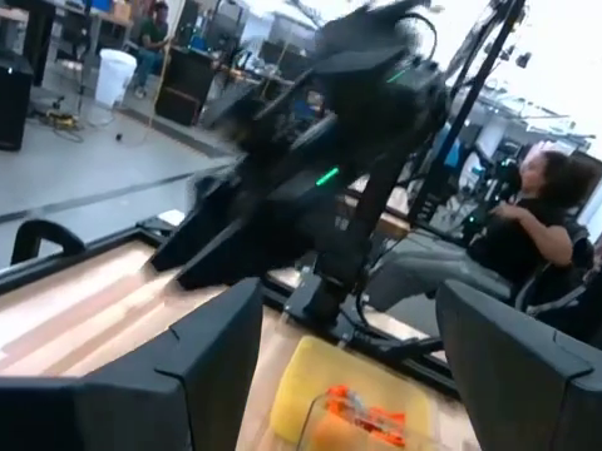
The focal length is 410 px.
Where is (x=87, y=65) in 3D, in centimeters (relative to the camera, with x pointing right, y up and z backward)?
(-251.0, 188.2, -486.5)

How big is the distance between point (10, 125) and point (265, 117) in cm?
347.8

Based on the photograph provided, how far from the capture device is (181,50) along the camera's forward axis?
519.3 centimetres

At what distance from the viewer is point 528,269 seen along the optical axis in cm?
203.2

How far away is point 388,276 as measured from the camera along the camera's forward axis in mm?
2243

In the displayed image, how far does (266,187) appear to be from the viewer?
298 mm

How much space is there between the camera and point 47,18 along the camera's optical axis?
3656mm

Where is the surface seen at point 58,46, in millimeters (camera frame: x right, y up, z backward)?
(-2746, 2028, -4699)

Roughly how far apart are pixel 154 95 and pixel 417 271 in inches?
179.74

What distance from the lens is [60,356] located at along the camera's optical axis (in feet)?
1.524

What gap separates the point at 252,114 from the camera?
10.67 inches

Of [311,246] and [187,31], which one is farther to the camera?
[187,31]

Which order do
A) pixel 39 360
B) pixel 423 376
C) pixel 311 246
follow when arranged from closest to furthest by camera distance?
pixel 311 246
pixel 39 360
pixel 423 376

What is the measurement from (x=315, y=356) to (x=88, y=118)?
469.9 cm

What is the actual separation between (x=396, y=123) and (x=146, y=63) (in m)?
5.702

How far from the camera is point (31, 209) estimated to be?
2.422m

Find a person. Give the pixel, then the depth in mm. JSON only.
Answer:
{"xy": [528, 226], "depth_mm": 1950}

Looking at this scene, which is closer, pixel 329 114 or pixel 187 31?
pixel 329 114
